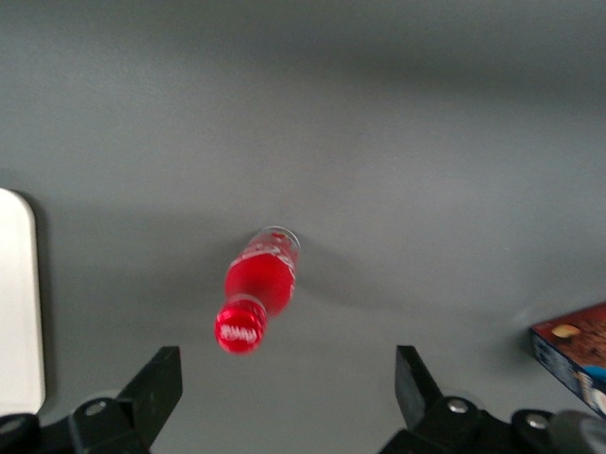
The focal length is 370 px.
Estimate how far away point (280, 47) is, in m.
0.34
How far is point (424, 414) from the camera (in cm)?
10.1
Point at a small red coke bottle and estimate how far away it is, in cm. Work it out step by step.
Position in the image: (259, 279)
Opposite edges: (224, 282), (289, 298)
Size in the image = √((289 - 224)² + (298 - 282)²) = 67 px
Physical size ≈ 4.6 cm
Depth = focal length × physical size / size in the image = 370 × 4.6 / 67 = 25.4 cm
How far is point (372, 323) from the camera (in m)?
0.39
